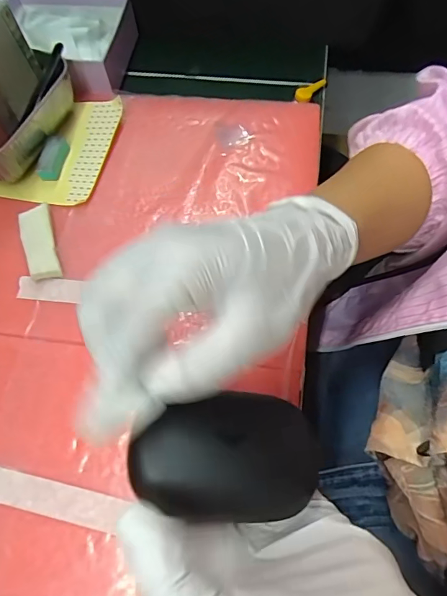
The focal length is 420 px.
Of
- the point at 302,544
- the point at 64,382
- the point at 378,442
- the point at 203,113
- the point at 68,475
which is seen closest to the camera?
the point at 302,544

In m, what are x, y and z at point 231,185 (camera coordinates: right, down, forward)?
(0.007, -0.097, 0.367)

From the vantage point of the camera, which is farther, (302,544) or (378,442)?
(378,442)

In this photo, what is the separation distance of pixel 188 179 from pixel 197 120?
7.2 cm

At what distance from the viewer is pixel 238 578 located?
0.521 feet

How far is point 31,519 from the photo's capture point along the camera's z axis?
0.257 metres

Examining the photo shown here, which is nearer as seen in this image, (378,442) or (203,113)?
(378,442)

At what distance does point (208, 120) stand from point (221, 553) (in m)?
0.353

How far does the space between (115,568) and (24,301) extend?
19.5 cm

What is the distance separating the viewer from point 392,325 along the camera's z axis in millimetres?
266

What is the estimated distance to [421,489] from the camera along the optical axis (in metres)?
0.225

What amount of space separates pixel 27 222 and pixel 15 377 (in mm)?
129

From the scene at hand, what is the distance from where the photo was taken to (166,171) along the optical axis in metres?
0.373

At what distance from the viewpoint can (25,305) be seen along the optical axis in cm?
32.1

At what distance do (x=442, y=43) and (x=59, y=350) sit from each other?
660 mm

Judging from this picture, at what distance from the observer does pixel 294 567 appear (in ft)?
0.543

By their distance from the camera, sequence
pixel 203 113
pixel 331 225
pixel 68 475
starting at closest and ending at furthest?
pixel 331 225 < pixel 68 475 < pixel 203 113

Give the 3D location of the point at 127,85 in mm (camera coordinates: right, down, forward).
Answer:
(-103, -227, 452)

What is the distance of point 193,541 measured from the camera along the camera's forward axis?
186mm

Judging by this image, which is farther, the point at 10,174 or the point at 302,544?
the point at 10,174

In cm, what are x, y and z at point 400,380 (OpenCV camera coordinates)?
(11.1, 5.1, 26.4)

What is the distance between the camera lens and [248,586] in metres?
0.153

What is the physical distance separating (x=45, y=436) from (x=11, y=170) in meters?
0.217
